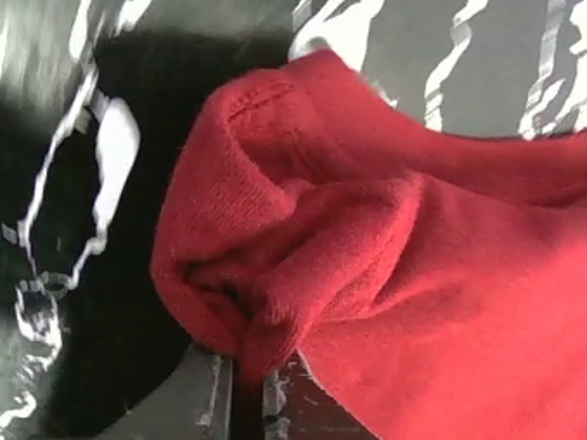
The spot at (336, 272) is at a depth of 12.6cm.
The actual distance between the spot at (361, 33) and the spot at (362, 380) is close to 8.8cm.
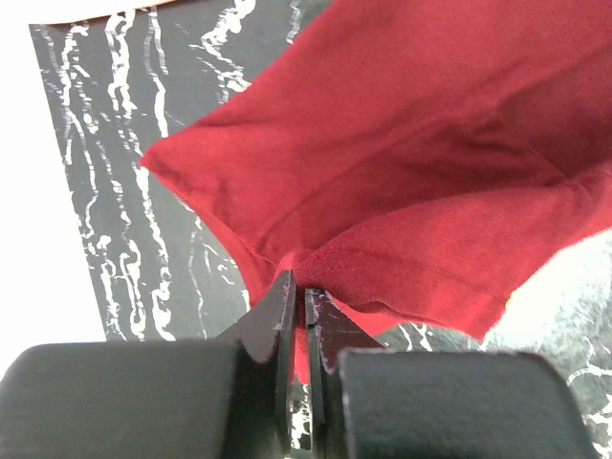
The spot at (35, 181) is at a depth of 41.8cm.
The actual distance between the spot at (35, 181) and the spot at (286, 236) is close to 31.1cm.
